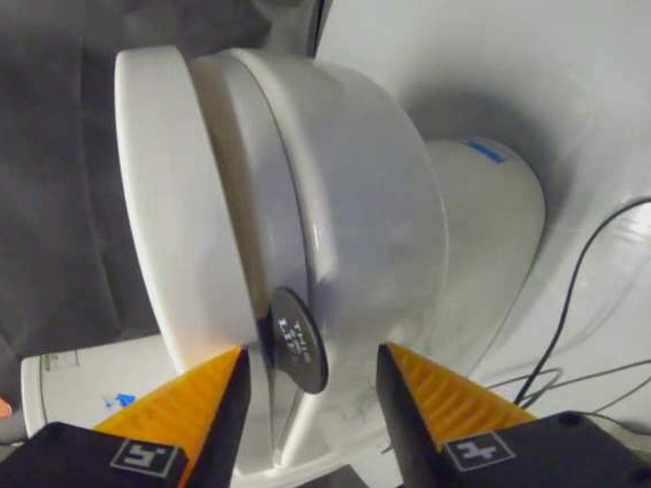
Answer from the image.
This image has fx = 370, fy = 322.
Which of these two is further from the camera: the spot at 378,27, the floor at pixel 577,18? The spot at 378,27
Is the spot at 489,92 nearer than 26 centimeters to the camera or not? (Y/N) N
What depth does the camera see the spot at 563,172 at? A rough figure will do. 40 centimeters
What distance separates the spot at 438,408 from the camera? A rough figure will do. 10 centimeters
